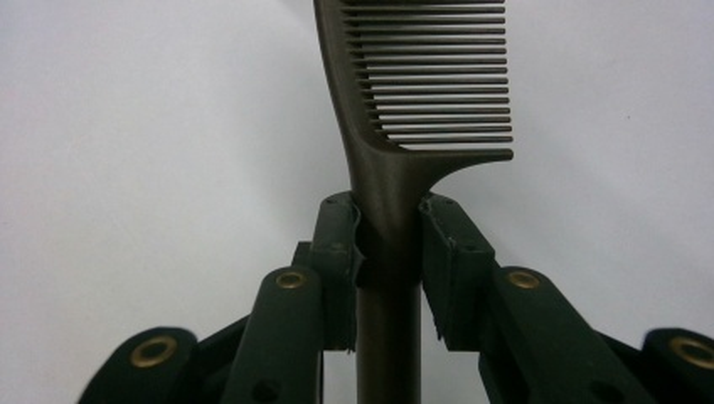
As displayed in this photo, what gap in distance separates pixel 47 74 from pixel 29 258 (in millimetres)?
98

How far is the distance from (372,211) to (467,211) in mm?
85

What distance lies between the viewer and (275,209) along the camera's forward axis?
0.17 meters

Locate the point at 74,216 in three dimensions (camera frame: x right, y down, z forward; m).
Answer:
(-0.132, 0.007, 0.171)

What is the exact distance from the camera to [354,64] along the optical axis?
85 mm

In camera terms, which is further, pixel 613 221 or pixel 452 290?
pixel 613 221

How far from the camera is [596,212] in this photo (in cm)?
16.0

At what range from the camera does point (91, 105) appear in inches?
7.33

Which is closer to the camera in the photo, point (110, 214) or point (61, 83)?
point (110, 214)

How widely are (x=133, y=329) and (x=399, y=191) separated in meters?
0.14

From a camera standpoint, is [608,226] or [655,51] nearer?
[608,226]

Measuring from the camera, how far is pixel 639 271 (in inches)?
6.01

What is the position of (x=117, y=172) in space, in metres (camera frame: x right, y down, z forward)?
(-0.115, -0.014, 0.175)

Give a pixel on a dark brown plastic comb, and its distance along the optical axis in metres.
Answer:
(404,127), 0.084 metres

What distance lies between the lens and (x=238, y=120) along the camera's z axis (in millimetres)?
180

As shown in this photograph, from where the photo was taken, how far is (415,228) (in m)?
0.09

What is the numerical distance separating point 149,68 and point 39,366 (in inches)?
5.76

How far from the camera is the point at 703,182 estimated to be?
16.1 centimetres
